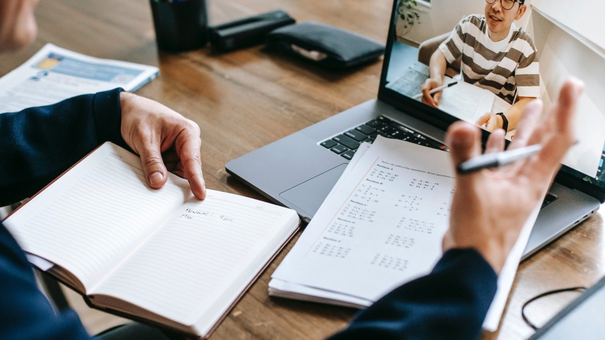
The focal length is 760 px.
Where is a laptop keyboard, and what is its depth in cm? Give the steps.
Pixel: (387, 131)
Edges: (321, 142), (556, 195)
Size in the image = √((556 − 321)² + (195 − 142)²) = 241 px
Physical size ≈ 26.6 cm
Depth = focal length × physical size ÷ size in the image = 760 × 26.6 ÷ 241 = 83.9 cm
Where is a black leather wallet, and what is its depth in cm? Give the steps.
Pixel: (324, 45)
Edges: (268, 36), (382, 53)
Size in the image = √((382 − 268)² + (53 − 36)²) = 115 px
Physical size ≈ 15.9 cm
Depth = focal length × physical size ÷ size in the image = 760 × 15.9 ÷ 115 = 105.1 cm
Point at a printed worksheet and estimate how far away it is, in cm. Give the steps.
Pixel: (382, 232)
Edges: (269, 283), (537, 207)
Size in the image = √((537 − 269)² + (283 − 207)²) = 279 px
Physical size ≈ 25.0 cm
Depth = focal length × physical size ÷ size in the image = 760 × 25.0 ÷ 279 = 68.1 cm
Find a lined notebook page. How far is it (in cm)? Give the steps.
Pixel: (201, 256)
Edges: (94, 292), (288, 209)
Size in the image = √((288 − 94)² + (292 − 209)²) = 211 px
Physical size ≈ 18.2 cm
Depth = focal length × physical size ÷ size in the image = 760 × 18.2 ÷ 211 = 65.6 cm
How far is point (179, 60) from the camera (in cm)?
106.8
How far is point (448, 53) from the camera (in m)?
0.80
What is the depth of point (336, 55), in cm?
100.8
